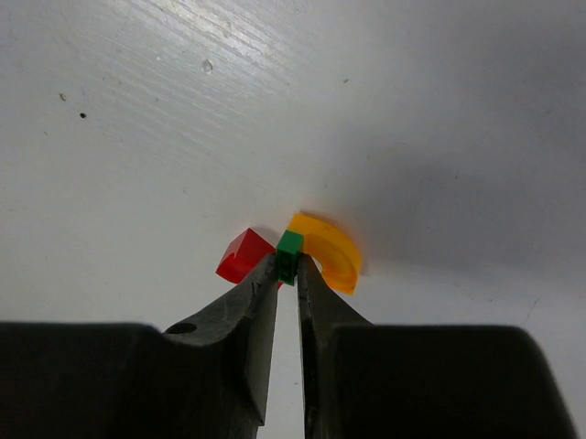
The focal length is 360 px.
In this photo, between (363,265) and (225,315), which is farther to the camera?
(363,265)

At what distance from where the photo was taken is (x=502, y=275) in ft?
0.490

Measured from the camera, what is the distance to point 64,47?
0.410ft

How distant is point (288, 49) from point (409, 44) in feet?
0.119

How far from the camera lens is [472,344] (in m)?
0.033

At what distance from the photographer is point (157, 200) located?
6.35 inches

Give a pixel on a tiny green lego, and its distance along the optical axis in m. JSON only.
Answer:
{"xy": [290, 253], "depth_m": 0.135}

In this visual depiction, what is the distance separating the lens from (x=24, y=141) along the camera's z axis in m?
0.155

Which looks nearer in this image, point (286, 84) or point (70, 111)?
point (286, 84)

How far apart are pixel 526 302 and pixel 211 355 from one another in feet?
0.516

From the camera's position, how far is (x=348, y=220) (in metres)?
0.147

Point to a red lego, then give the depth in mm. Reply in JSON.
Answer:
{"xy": [243, 257], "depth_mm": 152}

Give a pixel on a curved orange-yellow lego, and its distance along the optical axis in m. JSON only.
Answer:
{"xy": [331, 250], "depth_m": 0.146}

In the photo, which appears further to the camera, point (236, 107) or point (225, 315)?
point (236, 107)

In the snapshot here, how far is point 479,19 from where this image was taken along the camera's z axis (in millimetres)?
97

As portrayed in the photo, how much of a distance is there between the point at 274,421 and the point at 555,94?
0.284 m

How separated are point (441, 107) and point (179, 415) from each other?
0.109m

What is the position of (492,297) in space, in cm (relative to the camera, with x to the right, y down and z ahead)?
(8.5, 3.5, 15.8)

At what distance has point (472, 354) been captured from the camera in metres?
0.032

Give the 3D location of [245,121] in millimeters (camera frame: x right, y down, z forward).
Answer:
(-20, -35, 129)
